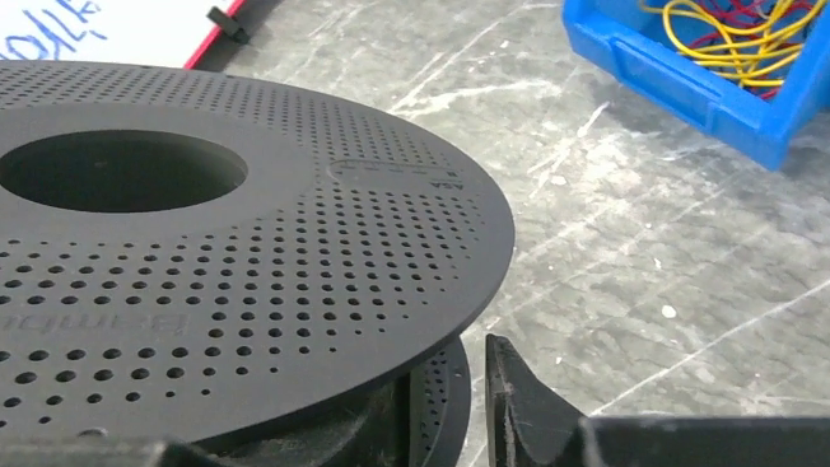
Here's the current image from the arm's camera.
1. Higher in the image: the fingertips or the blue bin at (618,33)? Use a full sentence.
In the image, the blue bin at (618,33) appears higher than the fingertips.
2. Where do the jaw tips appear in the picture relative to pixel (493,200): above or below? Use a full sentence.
The jaw tips appear below pixel (493,200) in the picture.
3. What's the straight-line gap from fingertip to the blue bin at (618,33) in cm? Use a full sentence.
Distance from the claw tips to the blue bin is estimated at 24.7 centimeters.
